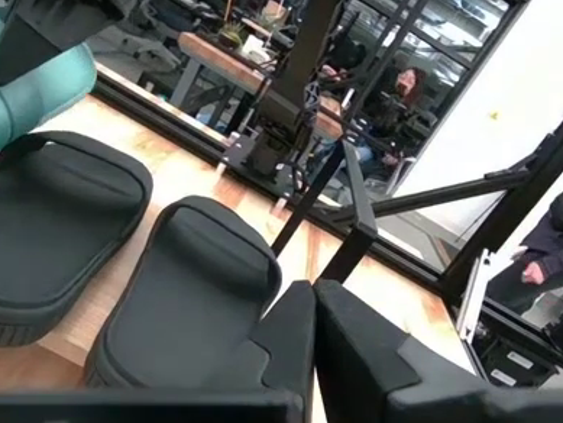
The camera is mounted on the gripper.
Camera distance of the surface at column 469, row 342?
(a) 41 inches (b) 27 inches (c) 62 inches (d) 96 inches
b
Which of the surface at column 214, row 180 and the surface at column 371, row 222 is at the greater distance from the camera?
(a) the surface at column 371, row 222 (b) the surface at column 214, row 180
b
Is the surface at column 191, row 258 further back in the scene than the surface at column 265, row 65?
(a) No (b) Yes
a
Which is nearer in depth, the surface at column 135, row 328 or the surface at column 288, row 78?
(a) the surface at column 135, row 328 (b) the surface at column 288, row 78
a
